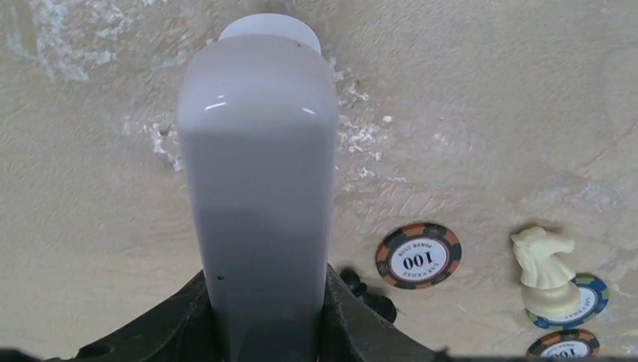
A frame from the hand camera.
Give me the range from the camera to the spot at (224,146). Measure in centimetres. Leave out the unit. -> 7.1
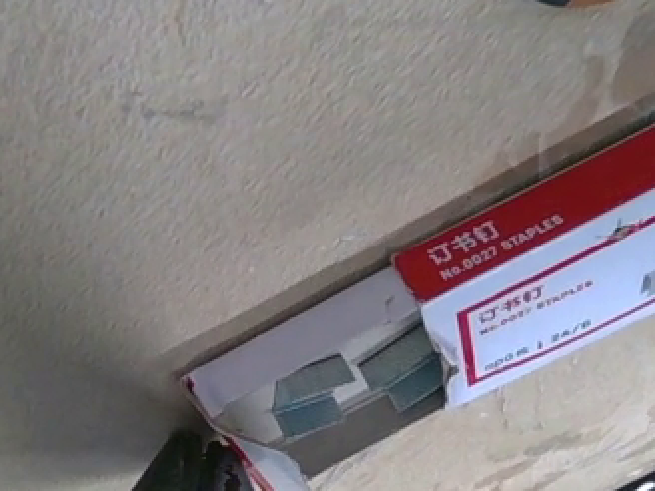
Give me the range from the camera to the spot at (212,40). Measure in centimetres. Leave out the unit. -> 8.9
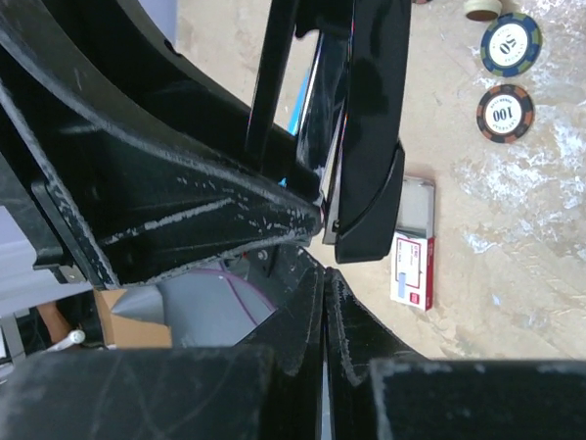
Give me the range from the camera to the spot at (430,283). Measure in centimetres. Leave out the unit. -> 36.4
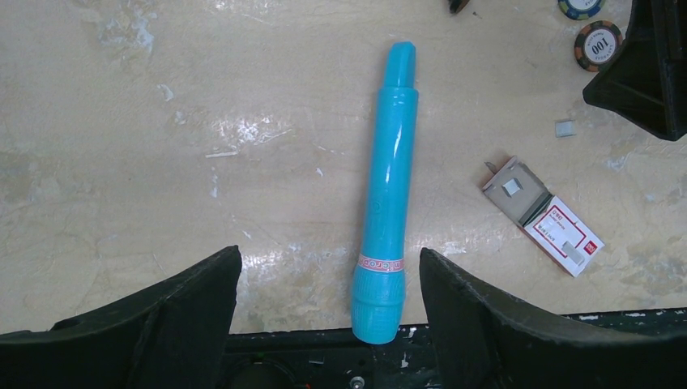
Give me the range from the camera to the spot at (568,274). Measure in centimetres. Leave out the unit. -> 31.8
